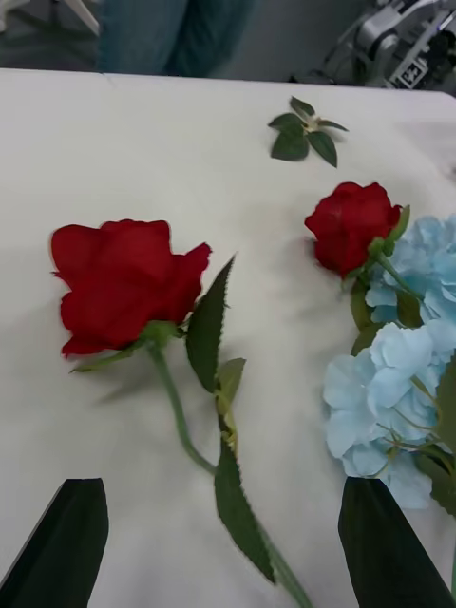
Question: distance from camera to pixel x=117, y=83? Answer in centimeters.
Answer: 36.7 centimetres from the camera.

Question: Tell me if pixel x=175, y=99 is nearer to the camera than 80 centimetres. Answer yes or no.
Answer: Yes

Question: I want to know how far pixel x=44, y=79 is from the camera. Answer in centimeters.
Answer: Depth: 32.6 centimetres.

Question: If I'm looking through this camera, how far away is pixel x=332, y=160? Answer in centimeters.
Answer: The camera is 45.4 centimetres from pixel x=332, y=160.

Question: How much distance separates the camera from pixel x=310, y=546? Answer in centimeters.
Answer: Roughly 20.6 centimetres from the viewpoint.

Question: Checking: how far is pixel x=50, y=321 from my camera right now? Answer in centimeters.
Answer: I'd estimate 21.6 centimetres.

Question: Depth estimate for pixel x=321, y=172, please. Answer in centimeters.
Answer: About 43.2 centimetres from the camera.

